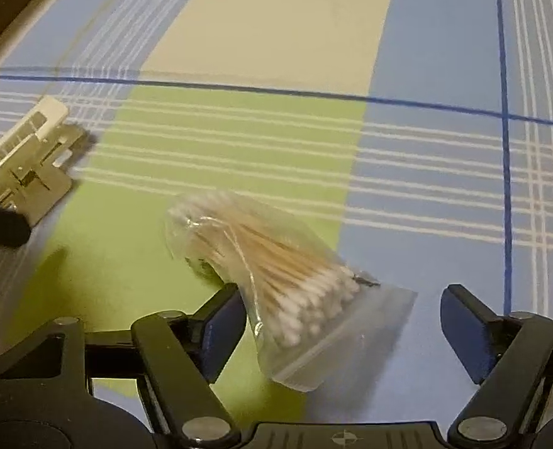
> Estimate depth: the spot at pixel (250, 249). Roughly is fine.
~15 centimetres
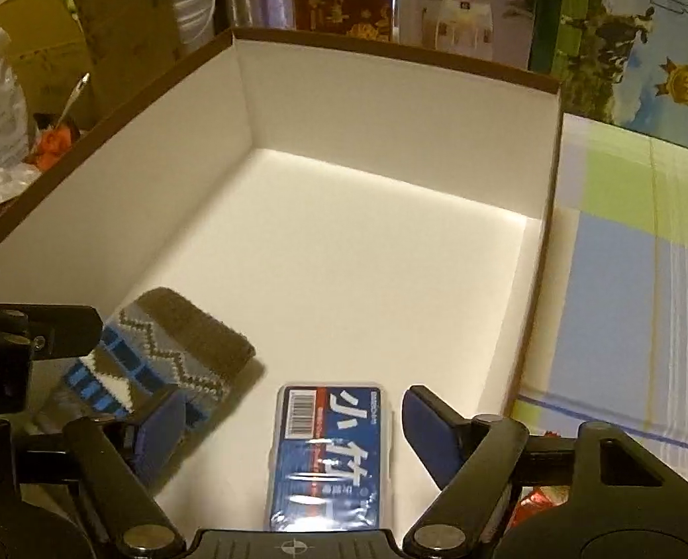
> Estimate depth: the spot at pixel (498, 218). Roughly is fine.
~36 centimetres
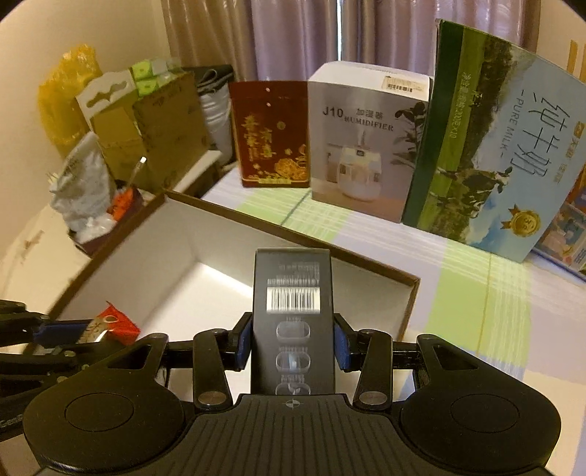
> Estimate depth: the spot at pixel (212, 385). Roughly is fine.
~6 centimetres
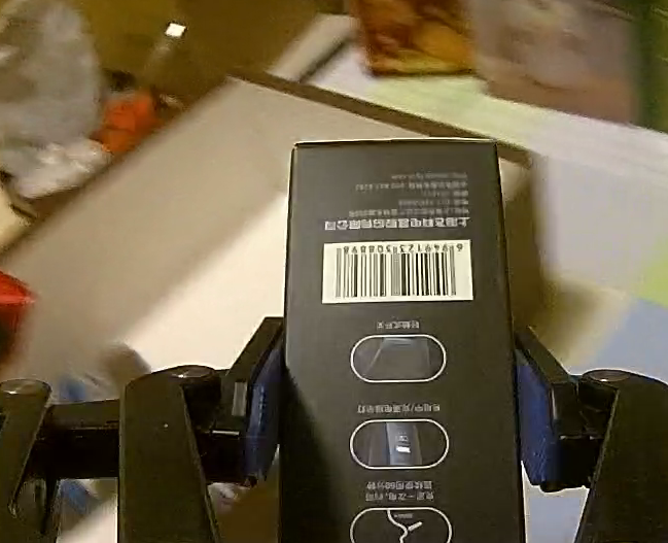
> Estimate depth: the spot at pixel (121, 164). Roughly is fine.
~48 centimetres
